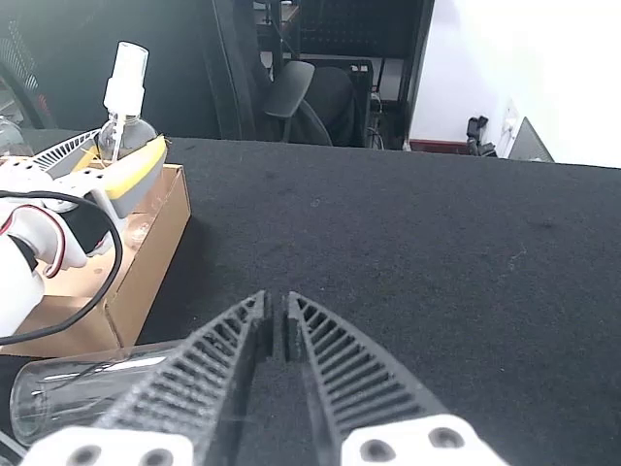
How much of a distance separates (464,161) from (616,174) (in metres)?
0.137

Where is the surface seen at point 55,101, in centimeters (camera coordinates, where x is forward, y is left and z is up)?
(72.5, 40.6, 20.7)

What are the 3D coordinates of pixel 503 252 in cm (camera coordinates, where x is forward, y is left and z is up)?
(33.4, -15.1, -1.9)

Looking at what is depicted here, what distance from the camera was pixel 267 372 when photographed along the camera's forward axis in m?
0.261

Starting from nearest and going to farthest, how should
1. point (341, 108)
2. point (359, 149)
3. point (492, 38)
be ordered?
point (359, 149)
point (341, 108)
point (492, 38)

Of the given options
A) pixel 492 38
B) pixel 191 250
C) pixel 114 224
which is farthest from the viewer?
pixel 492 38

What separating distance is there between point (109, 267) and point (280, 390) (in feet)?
0.521

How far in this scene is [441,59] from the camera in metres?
1.513

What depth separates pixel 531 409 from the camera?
244mm

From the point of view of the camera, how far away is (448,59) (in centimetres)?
151.0

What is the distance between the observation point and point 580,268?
12.66 inches

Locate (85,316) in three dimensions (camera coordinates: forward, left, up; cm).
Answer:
(23.7, 11.6, -4.8)

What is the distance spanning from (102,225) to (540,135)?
45.65 inches

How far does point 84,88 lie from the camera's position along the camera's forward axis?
2.247ft

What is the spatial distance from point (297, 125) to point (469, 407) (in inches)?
32.06

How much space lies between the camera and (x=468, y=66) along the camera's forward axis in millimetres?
1512

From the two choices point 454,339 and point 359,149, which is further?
point 359,149

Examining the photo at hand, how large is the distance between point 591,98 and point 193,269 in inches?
36.93

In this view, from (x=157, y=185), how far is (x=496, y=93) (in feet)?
4.527

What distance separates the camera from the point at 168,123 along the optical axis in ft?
2.336

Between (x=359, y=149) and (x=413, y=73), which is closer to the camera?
(x=359, y=149)

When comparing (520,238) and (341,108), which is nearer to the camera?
(520,238)

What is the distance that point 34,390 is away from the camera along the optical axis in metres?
0.239
